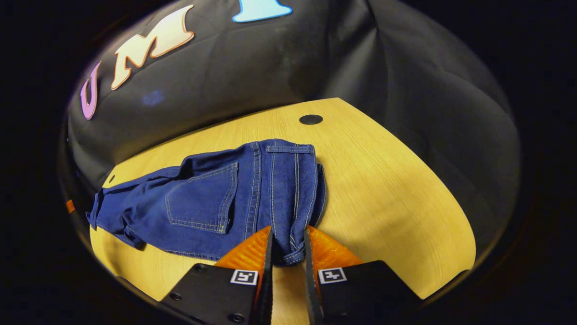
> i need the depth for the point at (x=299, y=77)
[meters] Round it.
Roughly 0.38 meters
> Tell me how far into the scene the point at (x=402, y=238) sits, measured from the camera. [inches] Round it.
Roughly 5 inches
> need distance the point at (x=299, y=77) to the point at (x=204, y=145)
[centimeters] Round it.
Roughly 34 centimeters
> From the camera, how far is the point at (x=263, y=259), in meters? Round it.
Roughly 0.08 meters
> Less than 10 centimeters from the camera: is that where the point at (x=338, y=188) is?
No
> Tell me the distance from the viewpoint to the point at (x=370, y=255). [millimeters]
Roughly 113 millimeters
